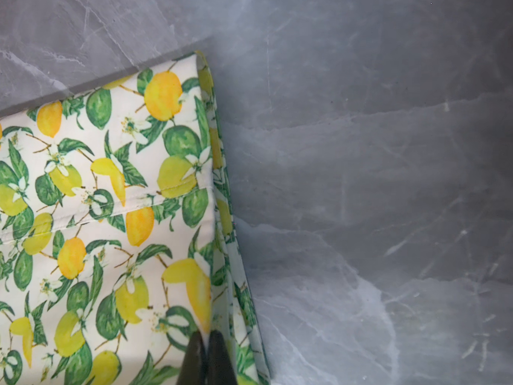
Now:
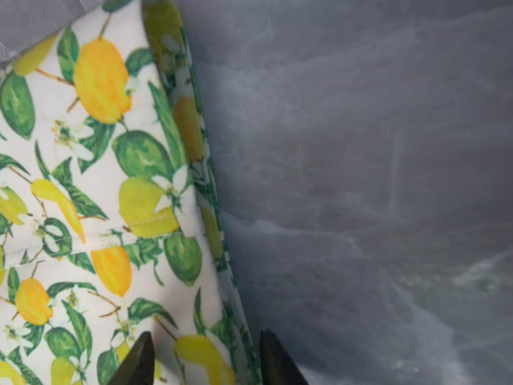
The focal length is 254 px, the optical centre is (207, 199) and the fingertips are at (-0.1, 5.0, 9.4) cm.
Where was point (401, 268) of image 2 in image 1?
[349, 253]
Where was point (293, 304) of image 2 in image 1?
[284, 281]
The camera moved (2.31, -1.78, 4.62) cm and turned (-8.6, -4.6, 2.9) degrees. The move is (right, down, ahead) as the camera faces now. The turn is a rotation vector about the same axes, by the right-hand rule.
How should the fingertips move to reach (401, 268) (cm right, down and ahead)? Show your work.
Match in image 1: (349, 253)
Lens distortion: small
With the camera's turn undone = (349, 253) rotated by (8.6, 4.6, -2.9) degrees = (376, 208)
Shift in y = 208 − 268 = -60 px
Pixels from centre = 208 − 199 = 9 px
Depth = (focal length × move down − pixels from centre × move ahead) ÷ shift = (254 × (-1.78) − 9 × 4.62) ÷ (-60) = (-452.12 − 41.58) ÷ (-60) = -493.7 ÷ (-60) = 8.2 cm
Right of the camera = (x − centre x) × depth ÷ focal length = (401 − 207) × 8.2 ÷ 254 = 6.3 cm
Down from the camera = (y − centre y) × depth ÷ focal length = (268 − 199) × 8.2 ÷ 254 = 2.2 cm
Offset = (right, down, depth) − fingertips = (6.3, 2.2, 8.2) − (-0.1, 5.0, 9.4) = (6.4, -2.8, -1.2) cm
Would closing now pinch that exact spot? no
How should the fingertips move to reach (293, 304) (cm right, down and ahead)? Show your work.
Match in image 1: (284, 281)
Lens distortion: small
With the camera's turn undone = (284, 281) rotated by (8.6, 4.6, -2.9) degrees = (307, 238)
Shift in y = 238 − 304 = -66 px
Pixels from centre = 238 − 199 = 39 px
Depth = (focal length × move down − pixels from centre × move ahead) ÷ shift = (254 × (-1.78) − 39 × 4.62) ÷ (-66) = (-452.12 − 180.18) ÷ (-66) = -632.3 ÷ (-66) = 9.6 cm
Right of the camera ≈ 3.3 cm
Down from the camera ≈ 3.7 cm
Offset = (right, down, depth) − fingertips = (3.3, 3.7, 9.6) − (-0.1, 5.0, 9.4) = (3.4, -1.3, 0.2) cm
Would closing now pinch that exact spot? maybe
